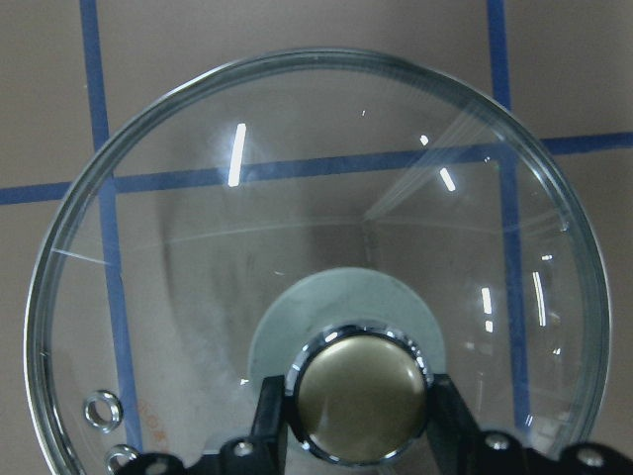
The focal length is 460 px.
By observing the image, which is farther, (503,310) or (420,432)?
(503,310)

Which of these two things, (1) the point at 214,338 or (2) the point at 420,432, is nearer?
(2) the point at 420,432

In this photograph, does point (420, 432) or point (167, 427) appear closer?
point (420, 432)

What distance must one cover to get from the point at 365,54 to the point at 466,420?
157 millimetres

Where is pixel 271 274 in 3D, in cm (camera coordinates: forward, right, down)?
(28.1, -3.0, 2.3)

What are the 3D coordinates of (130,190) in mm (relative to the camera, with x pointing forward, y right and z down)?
(280, -117, -28)

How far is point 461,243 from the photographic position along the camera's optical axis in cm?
28.0

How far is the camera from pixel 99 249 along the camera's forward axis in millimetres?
282

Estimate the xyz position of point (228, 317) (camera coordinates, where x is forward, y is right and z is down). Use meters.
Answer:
(0.283, -0.057, 0.050)

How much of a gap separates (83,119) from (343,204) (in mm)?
167

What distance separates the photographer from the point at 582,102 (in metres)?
0.274

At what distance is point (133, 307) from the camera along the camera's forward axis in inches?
11.18

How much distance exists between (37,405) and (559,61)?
0.321 metres

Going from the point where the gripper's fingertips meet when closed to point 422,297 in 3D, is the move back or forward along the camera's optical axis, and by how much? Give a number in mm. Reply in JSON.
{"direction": "forward", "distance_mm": 122}

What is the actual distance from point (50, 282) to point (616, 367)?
0.317m

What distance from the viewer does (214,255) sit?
0.282 m

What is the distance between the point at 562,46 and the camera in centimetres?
27.2

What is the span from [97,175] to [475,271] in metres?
0.214

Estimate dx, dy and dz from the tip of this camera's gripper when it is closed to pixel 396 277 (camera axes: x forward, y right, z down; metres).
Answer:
(0.121, 0.034, -0.033)

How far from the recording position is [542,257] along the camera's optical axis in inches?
11.00

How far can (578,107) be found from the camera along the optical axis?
0.898 feet

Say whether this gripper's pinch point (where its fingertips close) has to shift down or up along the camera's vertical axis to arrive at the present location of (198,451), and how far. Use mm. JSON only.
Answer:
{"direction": "down", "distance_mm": 77}

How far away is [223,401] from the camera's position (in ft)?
0.936

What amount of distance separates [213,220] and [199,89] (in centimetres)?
9.8

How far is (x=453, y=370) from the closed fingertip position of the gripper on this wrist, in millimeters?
145
